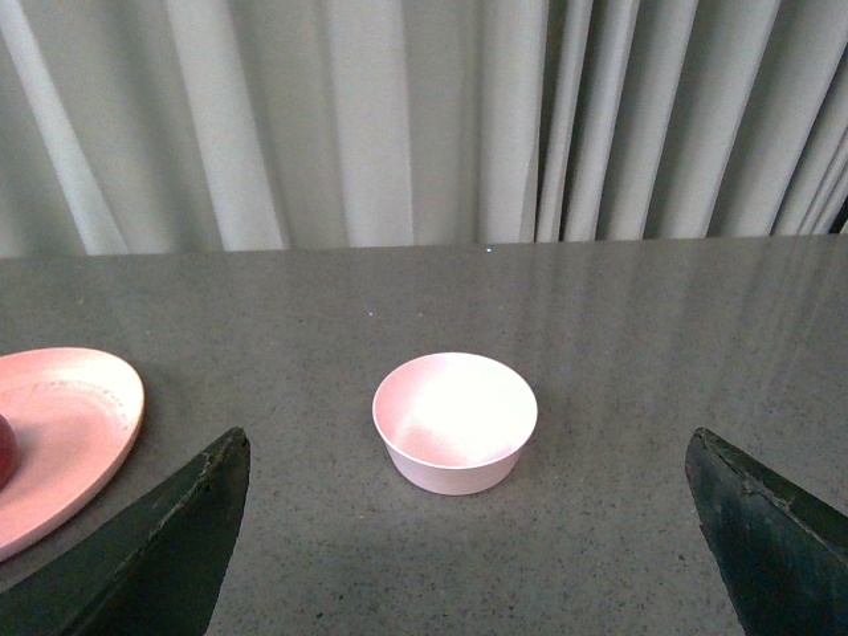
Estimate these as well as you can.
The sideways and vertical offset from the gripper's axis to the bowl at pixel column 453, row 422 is 1.5 centimetres to the right and 21.4 centimetres down.
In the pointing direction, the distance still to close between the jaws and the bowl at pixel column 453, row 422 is 25.7 centimetres.
